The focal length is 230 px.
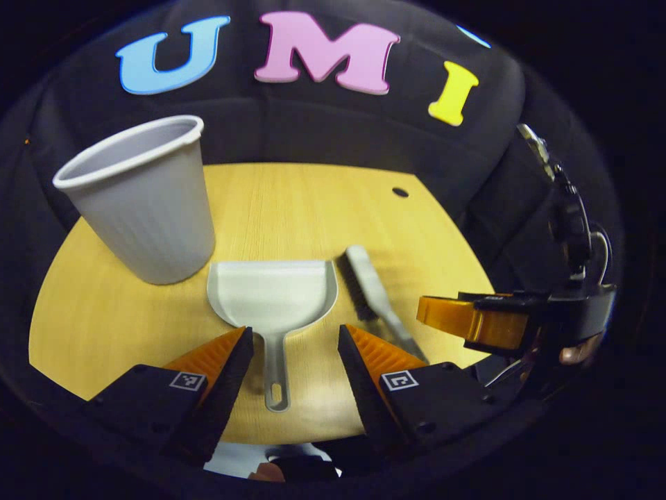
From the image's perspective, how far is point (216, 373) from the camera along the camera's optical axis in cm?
7.9

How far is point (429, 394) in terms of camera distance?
0.214ft

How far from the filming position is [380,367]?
9.8cm

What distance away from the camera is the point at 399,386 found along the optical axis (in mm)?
73

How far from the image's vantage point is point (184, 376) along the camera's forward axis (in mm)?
64

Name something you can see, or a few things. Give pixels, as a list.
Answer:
- dustpan handle [275,371]
- broom [372,295]
- pale grey dustpan [270,292]
- wooden desktop [299,207]
- grey ribbed garbage bin [147,202]

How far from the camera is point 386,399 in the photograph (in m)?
0.07

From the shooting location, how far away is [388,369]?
9.5 cm

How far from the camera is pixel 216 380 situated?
0.245 feet

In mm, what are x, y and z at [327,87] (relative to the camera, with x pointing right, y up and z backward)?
(11, 426, -384)

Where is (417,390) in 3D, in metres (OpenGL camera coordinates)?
(0.038, -0.064, -0.069)
